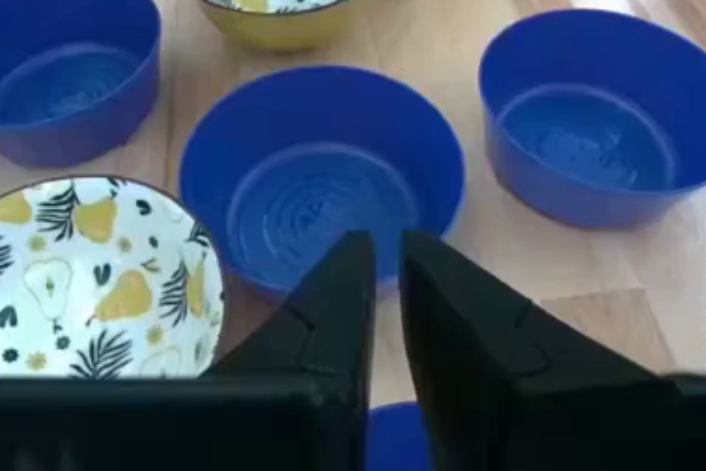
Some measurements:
range to the blue bowl at (615,122) from gripper tips ... 273 mm.
range to the patterned bowl at (62,286) from gripper tips ... 202 mm.
